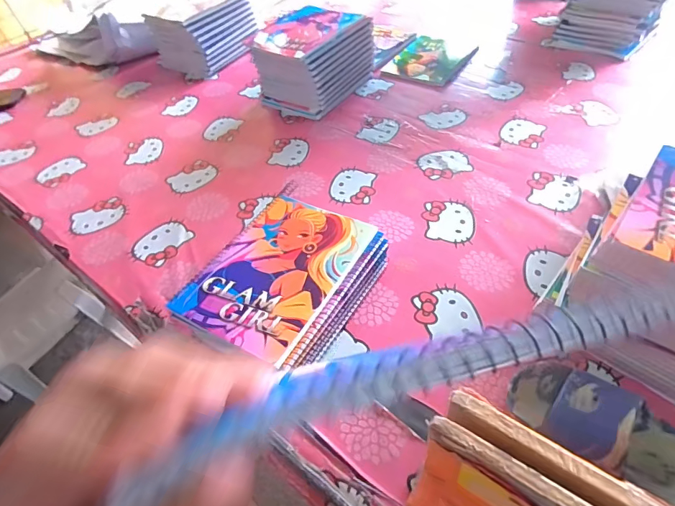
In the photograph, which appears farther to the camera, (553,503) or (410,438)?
(410,438)

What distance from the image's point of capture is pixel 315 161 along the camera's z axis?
707mm

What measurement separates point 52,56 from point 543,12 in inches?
50.92

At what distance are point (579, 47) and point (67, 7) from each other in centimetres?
147.8

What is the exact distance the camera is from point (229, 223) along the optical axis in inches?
24.78

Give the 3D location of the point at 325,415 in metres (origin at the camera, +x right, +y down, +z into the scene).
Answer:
(-0.010, 0.160, 0.418)

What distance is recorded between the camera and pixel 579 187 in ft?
1.890

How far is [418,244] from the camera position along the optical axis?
0.553m

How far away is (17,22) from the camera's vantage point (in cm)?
132.8

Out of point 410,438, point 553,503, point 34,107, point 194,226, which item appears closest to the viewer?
point 553,503

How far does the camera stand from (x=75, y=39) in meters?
1.090

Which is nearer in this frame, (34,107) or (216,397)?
(216,397)

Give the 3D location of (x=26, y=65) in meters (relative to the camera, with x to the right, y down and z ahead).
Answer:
(-0.821, -0.503, 1.151)

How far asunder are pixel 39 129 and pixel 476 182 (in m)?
0.883

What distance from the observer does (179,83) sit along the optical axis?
0.946 meters

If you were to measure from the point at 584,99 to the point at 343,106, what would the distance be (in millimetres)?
459

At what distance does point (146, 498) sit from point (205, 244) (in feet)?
1.723

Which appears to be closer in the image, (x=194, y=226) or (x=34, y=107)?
(x=194, y=226)

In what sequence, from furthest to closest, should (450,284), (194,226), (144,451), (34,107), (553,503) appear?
(34,107) → (194,226) → (450,284) → (553,503) → (144,451)

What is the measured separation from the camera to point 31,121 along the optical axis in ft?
3.010

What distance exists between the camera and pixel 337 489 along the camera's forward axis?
0.377 metres

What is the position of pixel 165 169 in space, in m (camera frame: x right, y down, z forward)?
(-0.298, -0.148, 0.746)

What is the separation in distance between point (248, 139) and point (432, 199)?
37.6 cm
